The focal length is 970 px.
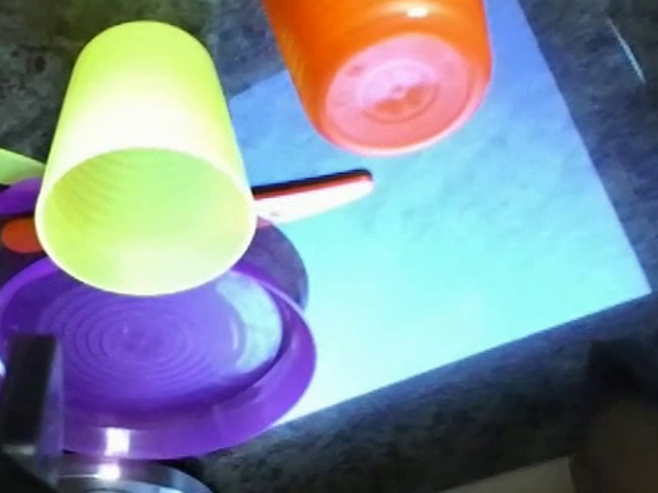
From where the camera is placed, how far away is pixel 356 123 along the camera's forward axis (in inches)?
12.26

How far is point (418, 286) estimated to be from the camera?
1.700ft

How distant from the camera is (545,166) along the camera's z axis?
1.522 feet

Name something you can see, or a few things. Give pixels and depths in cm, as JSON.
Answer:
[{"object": "orange cup", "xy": [373, 4], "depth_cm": 29.3}, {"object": "red utensil", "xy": [319, 194], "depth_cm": 44.8}, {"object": "yellow-green cup", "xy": [149, 110], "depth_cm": 31.9}, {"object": "purple plate", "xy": [143, 347], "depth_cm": 51.7}]

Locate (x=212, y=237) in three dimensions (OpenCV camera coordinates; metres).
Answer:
(-0.042, -0.003, 0.350)

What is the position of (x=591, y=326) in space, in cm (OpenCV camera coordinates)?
(13.7, 4.4, 55.9)

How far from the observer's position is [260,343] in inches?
20.69

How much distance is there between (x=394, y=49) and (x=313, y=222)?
18.7 centimetres

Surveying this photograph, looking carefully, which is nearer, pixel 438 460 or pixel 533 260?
pixel 533 260

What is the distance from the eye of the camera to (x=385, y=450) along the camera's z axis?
0.633m

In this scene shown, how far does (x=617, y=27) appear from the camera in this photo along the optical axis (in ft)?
1.345

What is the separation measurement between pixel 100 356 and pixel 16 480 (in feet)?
1.381

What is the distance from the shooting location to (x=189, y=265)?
0.356 meters

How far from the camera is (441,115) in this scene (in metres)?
0.315

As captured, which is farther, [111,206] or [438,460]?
[438,460]

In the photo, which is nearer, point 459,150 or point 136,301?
point 459,150

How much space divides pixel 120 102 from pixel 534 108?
0.629 ft

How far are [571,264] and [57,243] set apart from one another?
282 mm
